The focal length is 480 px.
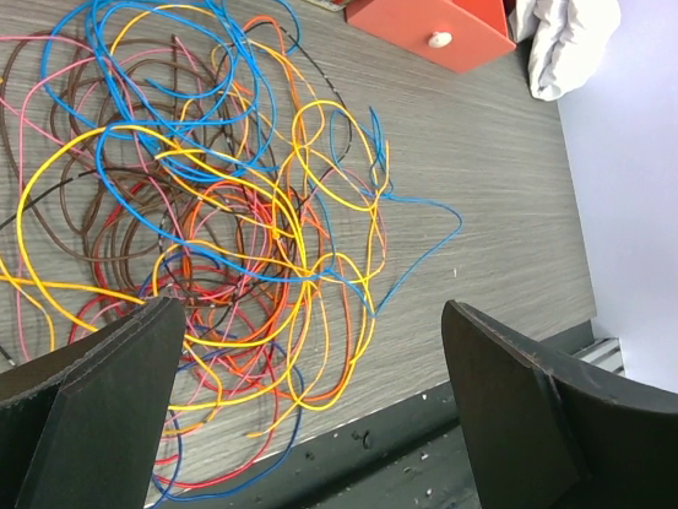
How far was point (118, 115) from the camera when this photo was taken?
264 mm

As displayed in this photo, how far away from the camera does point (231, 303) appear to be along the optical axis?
0.28m

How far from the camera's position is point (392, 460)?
38.1 cm

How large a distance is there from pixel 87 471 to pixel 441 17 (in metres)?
0.44

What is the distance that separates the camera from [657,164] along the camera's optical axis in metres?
0.69

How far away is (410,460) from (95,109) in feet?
1.11

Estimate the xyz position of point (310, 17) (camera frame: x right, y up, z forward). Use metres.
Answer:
(-0.023, 0.192, 0.389)

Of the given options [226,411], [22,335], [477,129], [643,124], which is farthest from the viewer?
[643,124]

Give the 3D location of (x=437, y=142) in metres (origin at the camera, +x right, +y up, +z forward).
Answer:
(0.098, 0.112, 0.487)

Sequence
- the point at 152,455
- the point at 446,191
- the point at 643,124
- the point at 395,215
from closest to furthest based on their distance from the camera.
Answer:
the point at 152,455 → the point at 395,215 → the point at 446,191 → the point at 643,124

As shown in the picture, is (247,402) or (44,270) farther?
(247,402)

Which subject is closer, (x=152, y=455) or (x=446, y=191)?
(x=152, y=455)

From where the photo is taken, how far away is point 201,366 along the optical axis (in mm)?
276

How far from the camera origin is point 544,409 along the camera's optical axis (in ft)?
0.28

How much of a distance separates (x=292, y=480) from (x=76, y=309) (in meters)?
0.19

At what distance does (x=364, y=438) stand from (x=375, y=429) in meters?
0.01

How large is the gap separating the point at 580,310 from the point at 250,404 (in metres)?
0.54

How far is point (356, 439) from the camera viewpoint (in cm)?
37.6

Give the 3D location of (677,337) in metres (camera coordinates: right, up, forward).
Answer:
(0.482, -0.119, 0.696)

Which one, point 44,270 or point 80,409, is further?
point 44,270

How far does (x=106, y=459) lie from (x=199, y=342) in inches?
6.51

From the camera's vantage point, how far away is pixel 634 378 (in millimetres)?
747

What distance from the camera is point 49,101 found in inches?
9.57
